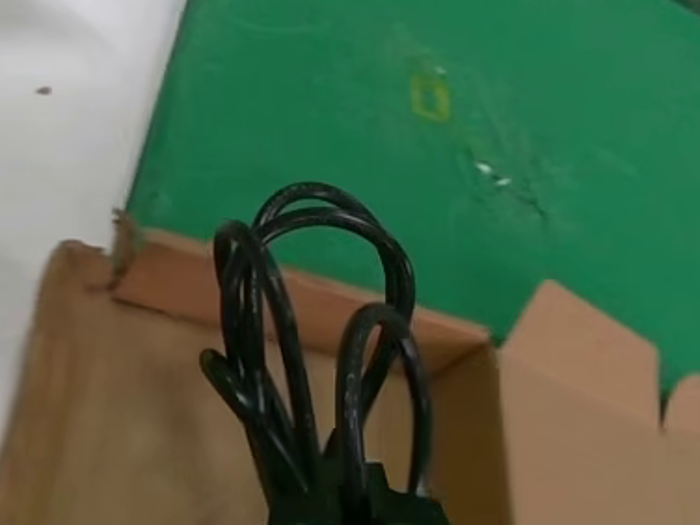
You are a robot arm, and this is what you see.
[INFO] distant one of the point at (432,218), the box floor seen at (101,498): point at (432,218)
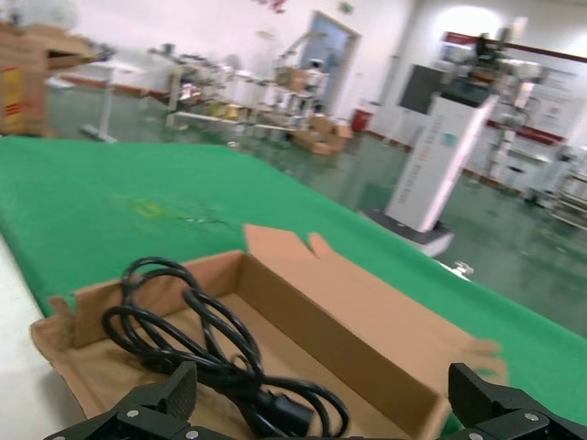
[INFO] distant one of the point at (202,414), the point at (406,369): point at (406,369)
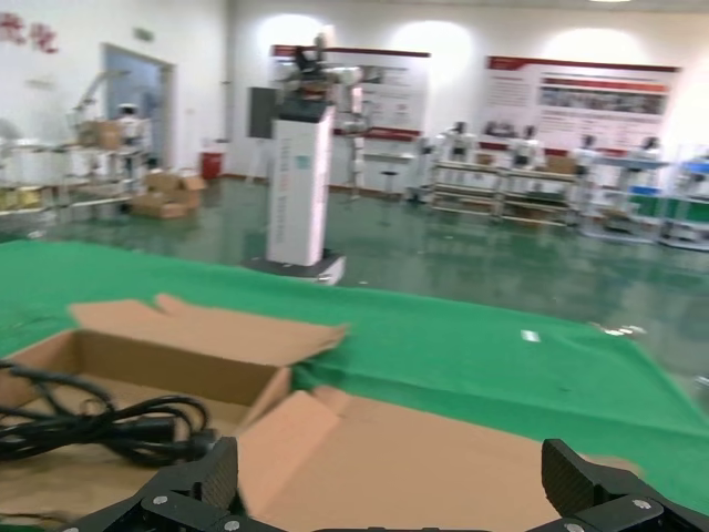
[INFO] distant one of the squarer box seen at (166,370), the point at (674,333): point at (674,333)
